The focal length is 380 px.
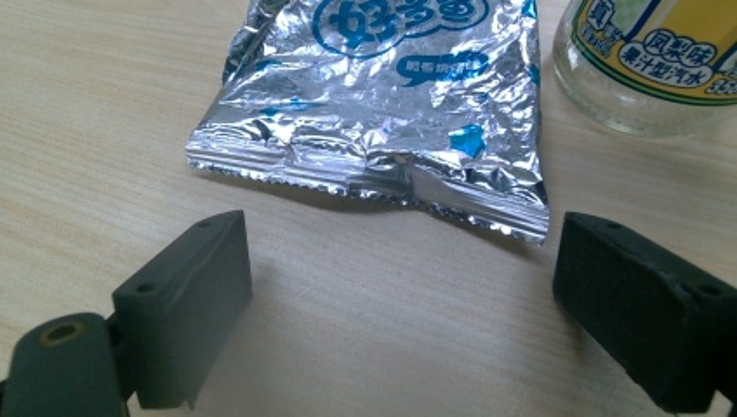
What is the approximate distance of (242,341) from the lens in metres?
0.098

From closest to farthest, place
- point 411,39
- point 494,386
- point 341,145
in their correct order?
point 494,386 < point 341,145 < point 411,39

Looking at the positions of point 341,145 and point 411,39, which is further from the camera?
point 411,39

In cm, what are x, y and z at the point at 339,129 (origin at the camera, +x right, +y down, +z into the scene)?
(-0.9, -2.5, 12.1)

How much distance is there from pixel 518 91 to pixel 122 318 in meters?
0.126

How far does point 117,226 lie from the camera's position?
11.4 centimetres

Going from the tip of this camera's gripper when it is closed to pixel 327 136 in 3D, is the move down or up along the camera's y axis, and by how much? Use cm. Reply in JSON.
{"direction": "up", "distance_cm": 2.9}

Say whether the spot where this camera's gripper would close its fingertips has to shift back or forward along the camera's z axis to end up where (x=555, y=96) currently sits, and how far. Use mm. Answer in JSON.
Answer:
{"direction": "forward", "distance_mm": 25}

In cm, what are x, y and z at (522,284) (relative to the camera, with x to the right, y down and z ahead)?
(4.3, 2.1, 10.6)

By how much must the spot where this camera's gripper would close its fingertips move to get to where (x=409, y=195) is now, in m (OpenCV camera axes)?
(0.004, -0.010, 0.003)

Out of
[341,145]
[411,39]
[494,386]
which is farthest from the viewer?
[411,39]

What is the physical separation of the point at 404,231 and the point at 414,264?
11 mm

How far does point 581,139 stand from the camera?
0.420ft

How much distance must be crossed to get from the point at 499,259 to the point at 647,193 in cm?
5.5

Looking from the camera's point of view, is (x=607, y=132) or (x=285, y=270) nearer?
(x=285, y=270)

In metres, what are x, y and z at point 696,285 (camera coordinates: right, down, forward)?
(0.052, 0.012, 0.060)

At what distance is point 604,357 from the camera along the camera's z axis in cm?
9.7

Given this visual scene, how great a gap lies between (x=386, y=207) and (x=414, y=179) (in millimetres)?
12

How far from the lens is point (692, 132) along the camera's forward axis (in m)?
0.120

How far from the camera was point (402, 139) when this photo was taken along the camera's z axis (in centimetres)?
11.8

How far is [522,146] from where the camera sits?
117 millimetres

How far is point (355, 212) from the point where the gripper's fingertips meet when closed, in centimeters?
1.4

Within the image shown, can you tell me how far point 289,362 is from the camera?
0.096 m

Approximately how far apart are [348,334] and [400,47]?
0.339 ft

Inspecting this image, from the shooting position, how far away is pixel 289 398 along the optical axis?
0.301 ft

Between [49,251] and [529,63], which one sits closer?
[49,251]
